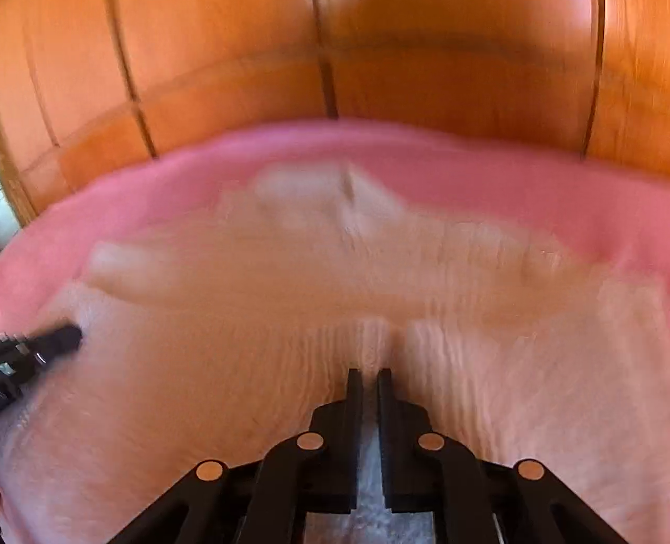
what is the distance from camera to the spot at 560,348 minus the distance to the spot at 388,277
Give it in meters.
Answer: -0.053
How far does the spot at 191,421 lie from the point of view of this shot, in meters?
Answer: 0.131
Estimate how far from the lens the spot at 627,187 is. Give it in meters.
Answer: 0.262
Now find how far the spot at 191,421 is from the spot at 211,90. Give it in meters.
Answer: 0.527
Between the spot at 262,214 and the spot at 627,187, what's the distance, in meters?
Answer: 0.406
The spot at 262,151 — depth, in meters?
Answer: 0.422
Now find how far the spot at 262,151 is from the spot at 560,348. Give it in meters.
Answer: 0.415
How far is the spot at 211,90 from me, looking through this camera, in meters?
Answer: 0.466
